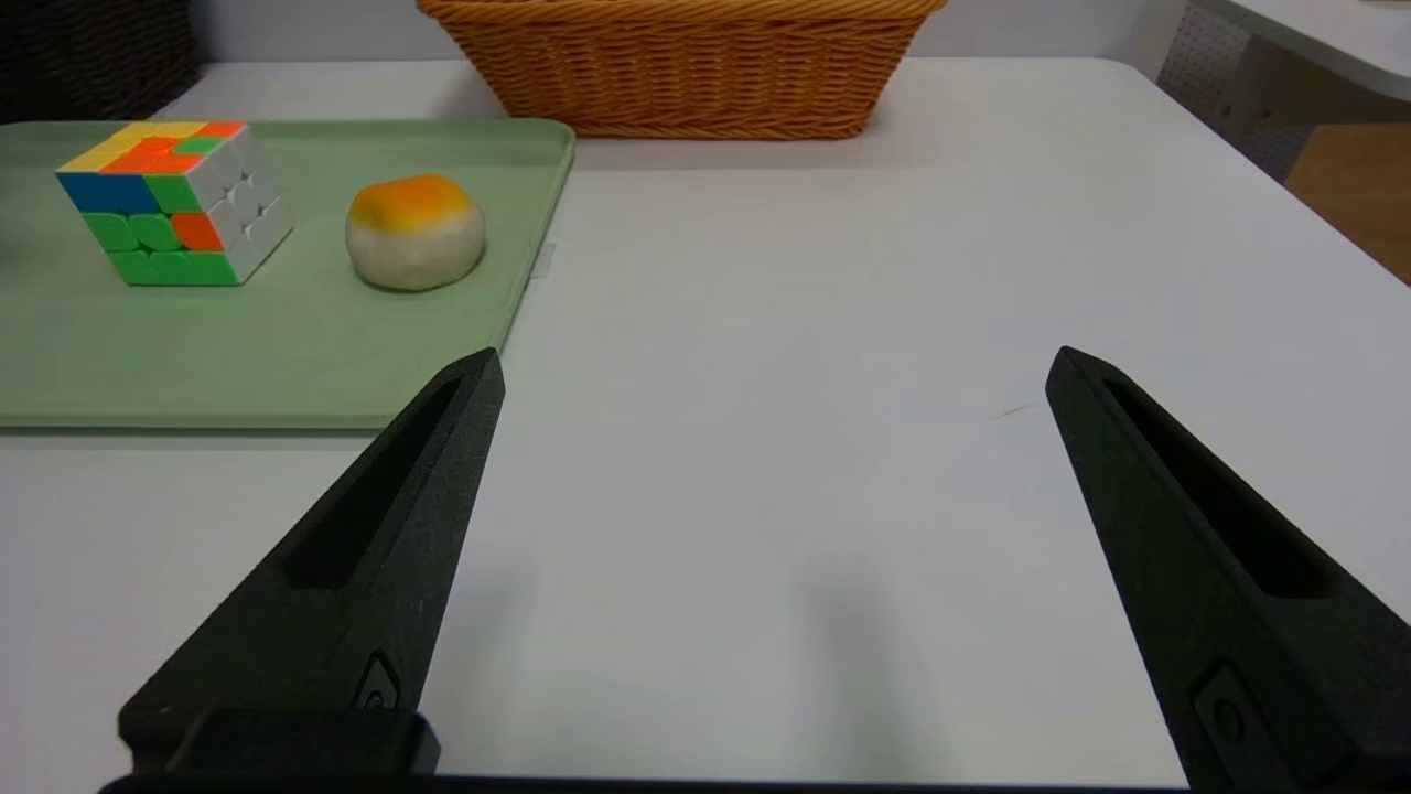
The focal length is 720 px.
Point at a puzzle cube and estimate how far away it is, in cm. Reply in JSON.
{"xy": [173, 194], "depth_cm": 29.9}
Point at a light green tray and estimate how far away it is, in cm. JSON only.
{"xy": [301, 349], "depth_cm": 29.8}
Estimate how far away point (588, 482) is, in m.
0.247
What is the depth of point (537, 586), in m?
0.217
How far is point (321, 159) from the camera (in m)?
0.432
